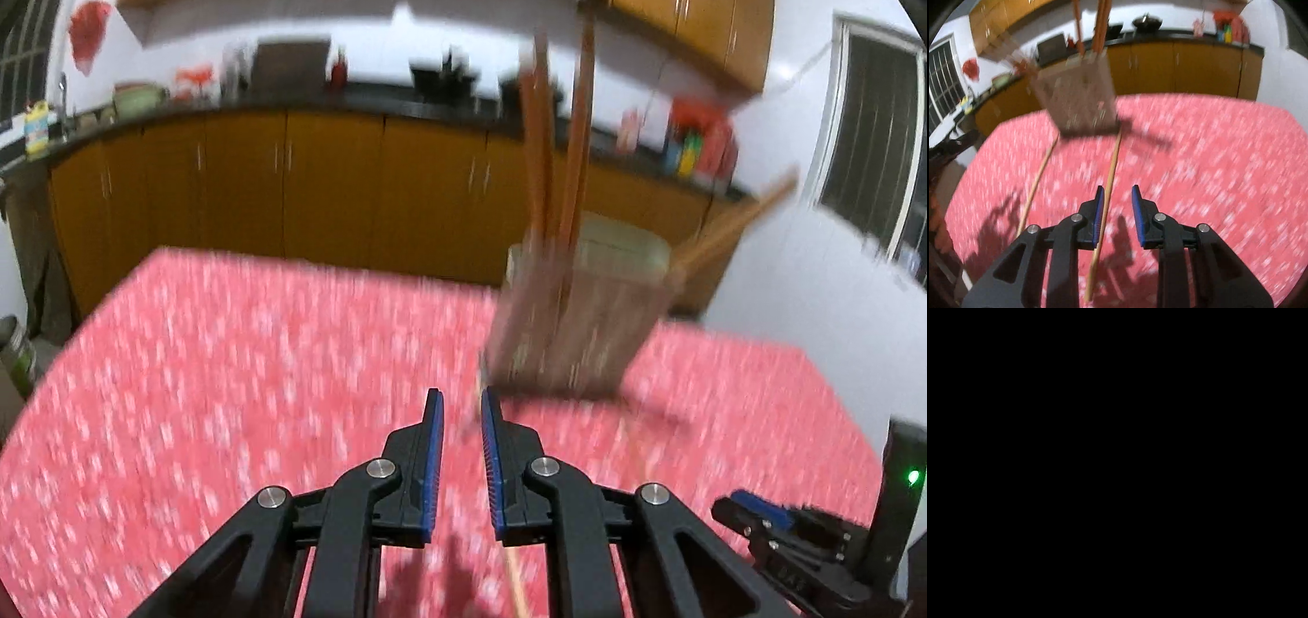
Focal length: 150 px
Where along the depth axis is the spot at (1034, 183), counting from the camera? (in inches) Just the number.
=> 8.7
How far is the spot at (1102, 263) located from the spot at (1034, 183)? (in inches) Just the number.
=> 6.8
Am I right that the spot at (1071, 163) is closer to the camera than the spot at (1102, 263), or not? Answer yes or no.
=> no
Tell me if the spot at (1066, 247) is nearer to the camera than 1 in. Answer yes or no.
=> no
